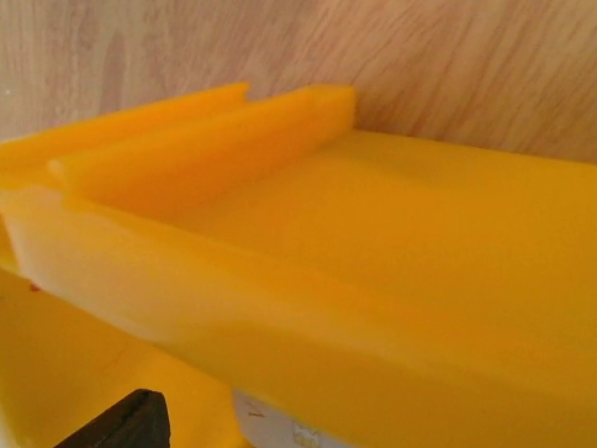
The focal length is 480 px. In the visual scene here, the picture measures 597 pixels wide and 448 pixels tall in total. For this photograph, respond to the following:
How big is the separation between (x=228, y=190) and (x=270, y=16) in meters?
0.05

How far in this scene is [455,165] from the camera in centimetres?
8.7

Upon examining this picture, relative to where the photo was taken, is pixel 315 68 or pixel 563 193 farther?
pixel 315 68

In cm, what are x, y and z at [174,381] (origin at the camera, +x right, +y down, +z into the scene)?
(-3.0, 3.8, 11.6)

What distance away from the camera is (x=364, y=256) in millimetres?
60

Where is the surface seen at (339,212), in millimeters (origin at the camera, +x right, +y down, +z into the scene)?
(6, -2, 71)

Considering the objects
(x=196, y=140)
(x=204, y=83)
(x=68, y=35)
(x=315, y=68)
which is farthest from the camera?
(x=68, y=35)

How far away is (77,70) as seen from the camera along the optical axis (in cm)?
16.3

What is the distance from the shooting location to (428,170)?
8.5cm

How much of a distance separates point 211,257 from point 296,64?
0.08 m

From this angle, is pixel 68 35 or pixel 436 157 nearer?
pixel 436 157

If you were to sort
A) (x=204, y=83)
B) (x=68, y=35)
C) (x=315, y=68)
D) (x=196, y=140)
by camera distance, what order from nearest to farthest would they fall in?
(x=196, y=140), (x=315, y=68), (x=204, y=83), (x=68, y=35)

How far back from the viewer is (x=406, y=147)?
0.10 m

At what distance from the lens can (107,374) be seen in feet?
0.32

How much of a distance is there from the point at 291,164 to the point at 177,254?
50 mm

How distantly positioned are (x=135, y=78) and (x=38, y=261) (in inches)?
4.24

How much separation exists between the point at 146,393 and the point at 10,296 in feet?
0.10

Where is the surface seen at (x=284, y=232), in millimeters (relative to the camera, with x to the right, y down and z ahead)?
(-2, 1, 67)

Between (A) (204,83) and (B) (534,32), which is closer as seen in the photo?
(B) (534,32)

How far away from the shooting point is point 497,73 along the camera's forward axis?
0.09 meters

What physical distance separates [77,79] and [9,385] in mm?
115

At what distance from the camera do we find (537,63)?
0.08 m

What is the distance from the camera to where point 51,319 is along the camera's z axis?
85 mm
